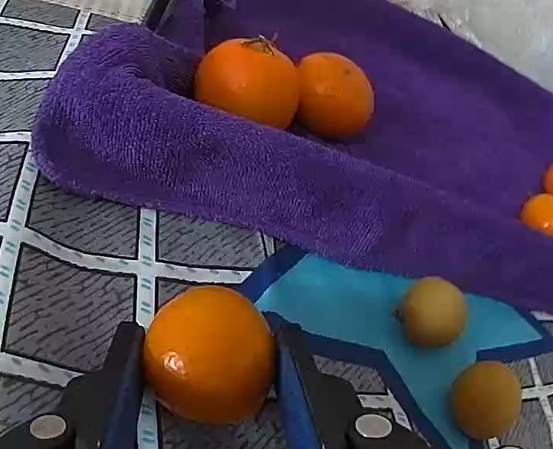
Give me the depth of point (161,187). 15.1 cm
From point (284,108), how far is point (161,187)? 5.9 cm
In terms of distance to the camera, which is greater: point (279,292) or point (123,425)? Point (279,292)
